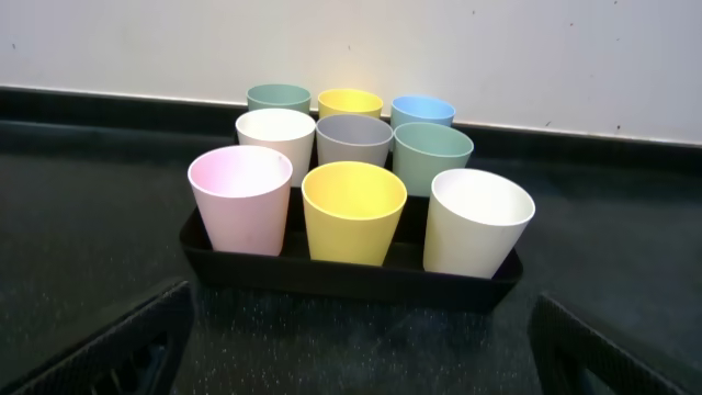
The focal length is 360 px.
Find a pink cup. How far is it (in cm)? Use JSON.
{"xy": [238, 200], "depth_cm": 24.2}
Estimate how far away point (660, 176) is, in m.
0.503
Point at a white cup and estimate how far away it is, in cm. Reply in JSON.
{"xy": [476, 223], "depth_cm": 23.6}
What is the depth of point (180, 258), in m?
0.305
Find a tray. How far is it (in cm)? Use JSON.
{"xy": [351, 281], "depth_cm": 27.3}
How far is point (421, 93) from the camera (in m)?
0.455
